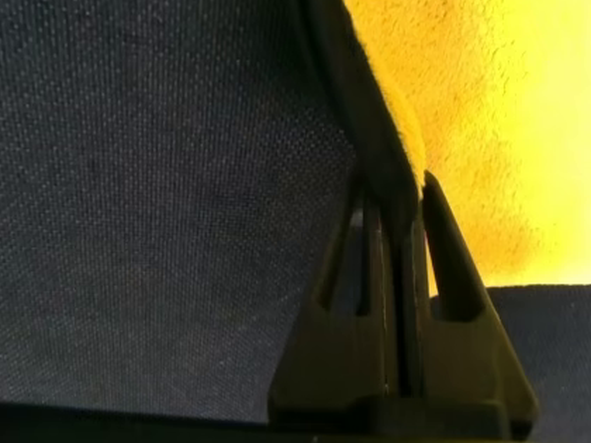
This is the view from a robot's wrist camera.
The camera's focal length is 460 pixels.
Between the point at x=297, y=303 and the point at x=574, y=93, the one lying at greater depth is the point at x=297, y=303.
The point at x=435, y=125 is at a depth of 13.0 centimeters.
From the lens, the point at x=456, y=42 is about 11.8 centimeters away.
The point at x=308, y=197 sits 14.3 centimeters from the camera.
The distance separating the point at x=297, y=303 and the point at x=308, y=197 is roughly 4.3 centimeters.
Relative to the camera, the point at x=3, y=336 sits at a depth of 15.6 centimeters.
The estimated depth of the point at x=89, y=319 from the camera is 15.7 centimeters.
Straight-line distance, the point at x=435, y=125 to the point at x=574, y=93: 4.3 centimeters.
